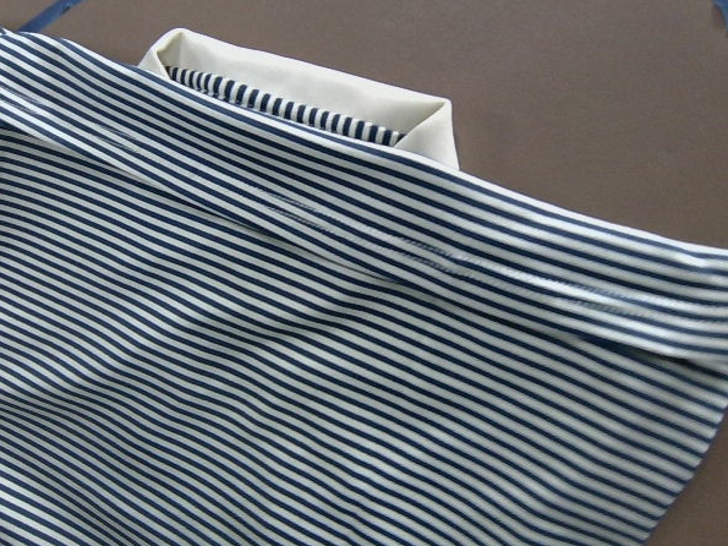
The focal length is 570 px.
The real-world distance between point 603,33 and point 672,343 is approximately 13.3 cm.
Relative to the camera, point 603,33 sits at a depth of 24.2 cm.
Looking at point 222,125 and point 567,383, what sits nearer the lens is point 567,383.
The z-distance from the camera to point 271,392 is 28.6 cm.
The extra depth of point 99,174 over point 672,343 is 8.0 cm.
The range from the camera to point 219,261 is 28.8 cm.
